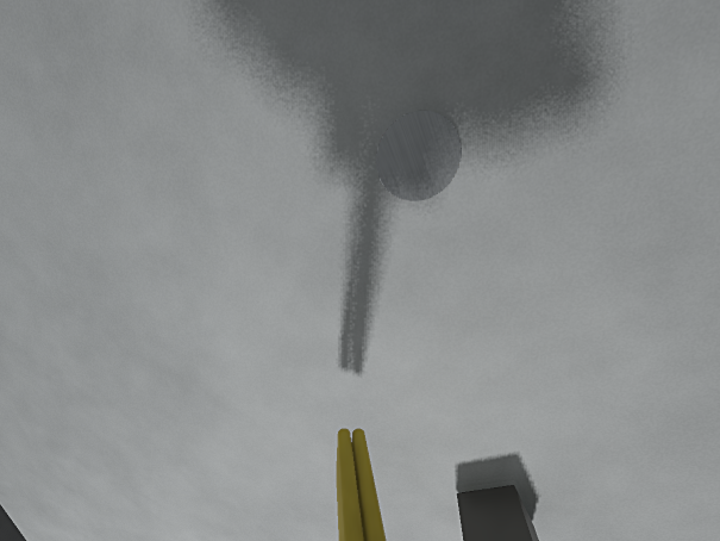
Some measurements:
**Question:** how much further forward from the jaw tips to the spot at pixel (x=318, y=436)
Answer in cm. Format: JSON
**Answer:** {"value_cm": 3.7}

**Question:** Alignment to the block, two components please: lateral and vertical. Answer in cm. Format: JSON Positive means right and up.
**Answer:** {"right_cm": 5.9, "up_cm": -3.7}

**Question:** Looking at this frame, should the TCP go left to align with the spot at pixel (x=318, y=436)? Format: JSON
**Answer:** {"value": true}

